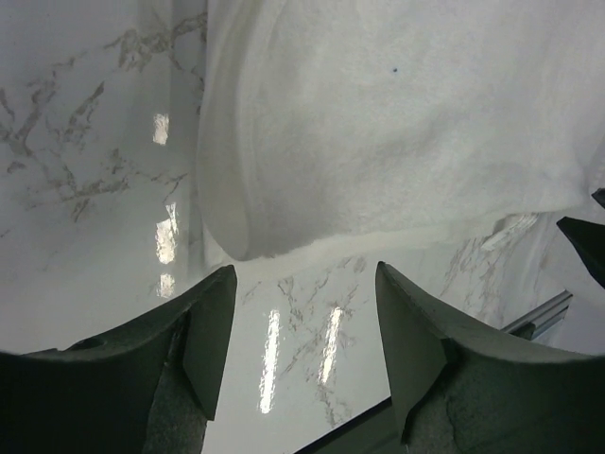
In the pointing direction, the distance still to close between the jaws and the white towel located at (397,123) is 3.6 inches.
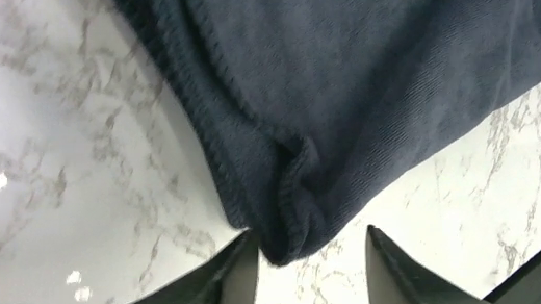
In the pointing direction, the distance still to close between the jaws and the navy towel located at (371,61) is 3.4 inches.
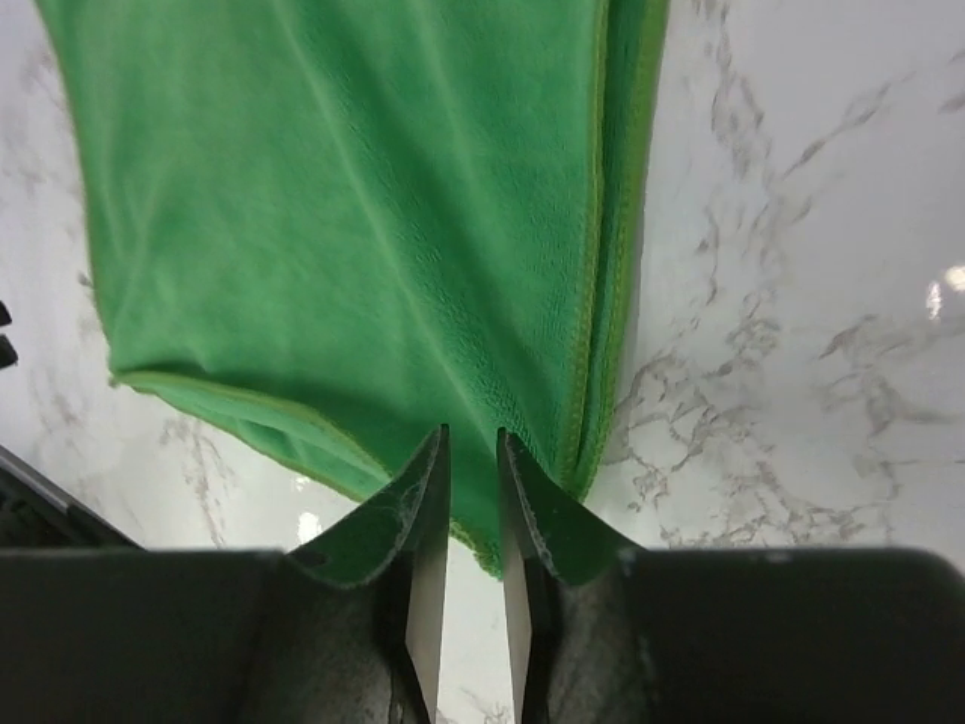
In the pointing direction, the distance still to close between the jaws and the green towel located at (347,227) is 3.7 inches.
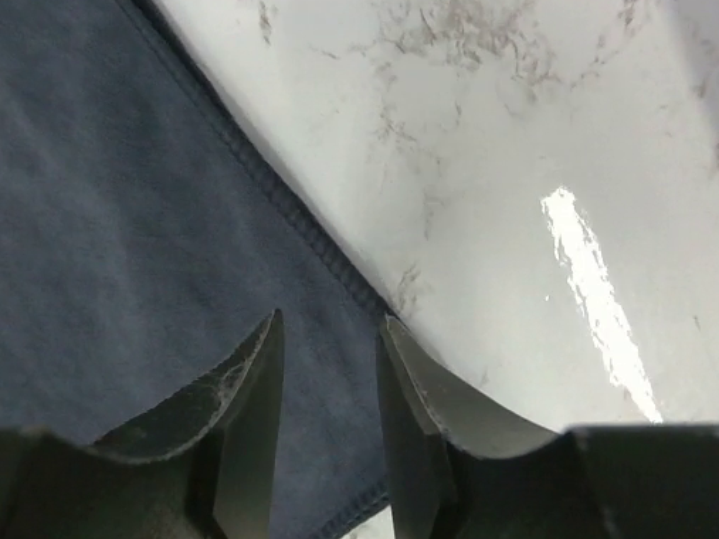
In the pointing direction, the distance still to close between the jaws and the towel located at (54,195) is 3.1 inches.
